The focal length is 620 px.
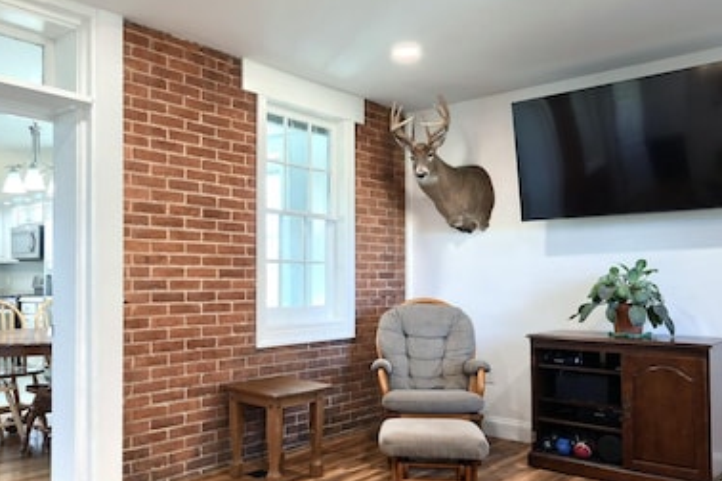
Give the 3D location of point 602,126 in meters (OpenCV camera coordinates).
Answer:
(1.50, -0.69, 4.12)

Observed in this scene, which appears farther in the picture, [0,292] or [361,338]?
[0,292]

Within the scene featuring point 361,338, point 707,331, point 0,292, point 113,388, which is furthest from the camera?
point 0,292

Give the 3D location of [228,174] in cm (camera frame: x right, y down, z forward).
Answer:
(-83, -40, 382)

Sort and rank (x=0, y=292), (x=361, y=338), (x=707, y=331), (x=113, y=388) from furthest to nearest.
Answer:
(x=0, y=292) → (x=361, y=338) → (x=707, y=331) → (x=113, y=388)

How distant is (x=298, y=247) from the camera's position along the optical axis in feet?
14.7

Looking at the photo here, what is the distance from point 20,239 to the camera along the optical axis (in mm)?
7395

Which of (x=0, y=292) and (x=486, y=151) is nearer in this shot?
(x=486, y=151)

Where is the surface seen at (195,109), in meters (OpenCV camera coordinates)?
(-0.98, -0.76, 3.65)

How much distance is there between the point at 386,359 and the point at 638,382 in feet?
4.76

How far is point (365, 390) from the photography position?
15.6 feet

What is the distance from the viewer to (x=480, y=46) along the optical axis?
389 centimetres

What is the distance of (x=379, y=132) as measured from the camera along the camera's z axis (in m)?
5.09

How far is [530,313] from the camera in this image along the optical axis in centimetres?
462

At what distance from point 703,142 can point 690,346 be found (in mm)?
1208

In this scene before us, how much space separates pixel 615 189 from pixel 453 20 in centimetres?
157

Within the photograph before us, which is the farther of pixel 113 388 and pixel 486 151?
pixel 486 151

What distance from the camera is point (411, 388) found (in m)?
3.99

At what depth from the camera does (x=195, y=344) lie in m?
3.52

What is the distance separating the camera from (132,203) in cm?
326

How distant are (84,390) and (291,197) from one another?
6.53ft

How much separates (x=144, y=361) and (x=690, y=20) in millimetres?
3463

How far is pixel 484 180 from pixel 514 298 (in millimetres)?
926
